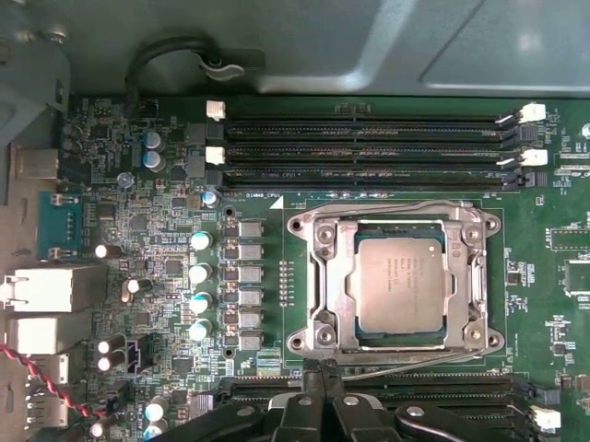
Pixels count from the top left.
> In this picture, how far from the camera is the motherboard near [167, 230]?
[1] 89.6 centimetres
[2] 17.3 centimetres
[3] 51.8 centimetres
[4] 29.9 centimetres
2
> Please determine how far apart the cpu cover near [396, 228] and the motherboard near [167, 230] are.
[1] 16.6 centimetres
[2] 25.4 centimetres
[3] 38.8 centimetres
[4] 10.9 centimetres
4
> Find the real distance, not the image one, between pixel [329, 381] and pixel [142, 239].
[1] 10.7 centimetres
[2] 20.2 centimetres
1
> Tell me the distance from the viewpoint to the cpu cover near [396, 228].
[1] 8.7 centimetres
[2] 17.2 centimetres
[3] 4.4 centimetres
2
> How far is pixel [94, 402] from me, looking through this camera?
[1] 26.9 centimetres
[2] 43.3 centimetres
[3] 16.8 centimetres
3
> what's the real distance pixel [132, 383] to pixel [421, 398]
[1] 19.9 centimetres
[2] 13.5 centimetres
2
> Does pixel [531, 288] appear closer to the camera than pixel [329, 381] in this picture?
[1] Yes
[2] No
2
